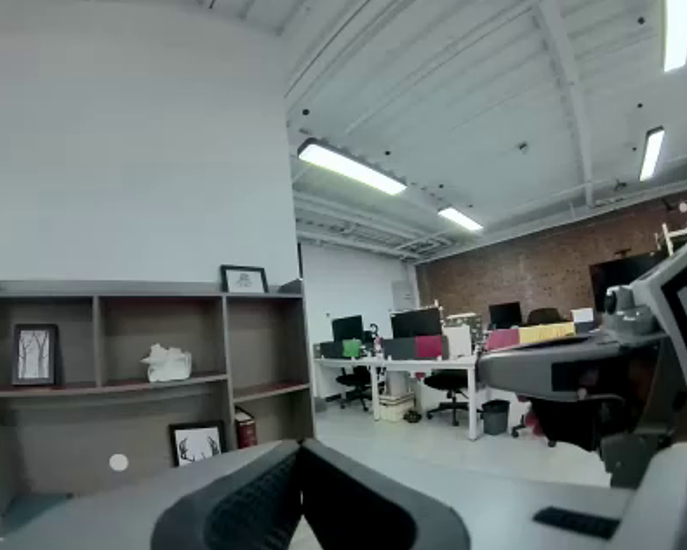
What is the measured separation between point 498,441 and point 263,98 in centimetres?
304.5

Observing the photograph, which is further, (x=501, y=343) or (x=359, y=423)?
(x=359, y=423)

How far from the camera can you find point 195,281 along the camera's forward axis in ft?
2.303

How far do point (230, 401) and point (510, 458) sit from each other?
88.31 inches

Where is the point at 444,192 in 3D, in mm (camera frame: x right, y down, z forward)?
(1499, -1222, 3834)

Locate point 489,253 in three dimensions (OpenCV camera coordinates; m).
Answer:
(2.998, -0.482, 5.244)

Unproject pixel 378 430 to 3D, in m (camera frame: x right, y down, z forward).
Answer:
(0.435, 1.691, 2.615)

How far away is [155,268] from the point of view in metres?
0.627

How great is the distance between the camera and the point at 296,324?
808 mm

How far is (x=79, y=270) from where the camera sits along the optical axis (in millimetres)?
479

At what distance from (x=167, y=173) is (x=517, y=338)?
254.4 cm

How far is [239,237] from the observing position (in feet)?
2.751

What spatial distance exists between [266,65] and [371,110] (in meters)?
1.052

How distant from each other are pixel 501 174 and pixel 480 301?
2719 millimetres

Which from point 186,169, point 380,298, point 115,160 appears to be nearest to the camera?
point 115,160

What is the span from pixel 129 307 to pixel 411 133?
8.997ft

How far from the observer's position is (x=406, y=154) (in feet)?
9.280

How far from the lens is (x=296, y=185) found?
3045 mm

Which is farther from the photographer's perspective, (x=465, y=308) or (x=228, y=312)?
(x=465, y=308)

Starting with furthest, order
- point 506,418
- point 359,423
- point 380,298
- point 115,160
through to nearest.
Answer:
point 380,298 → point 359,423 → point 506,418 → point 115,160

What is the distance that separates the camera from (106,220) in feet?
1.824

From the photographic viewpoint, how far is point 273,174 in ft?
3.302

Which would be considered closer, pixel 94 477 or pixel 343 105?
pixel 94 477
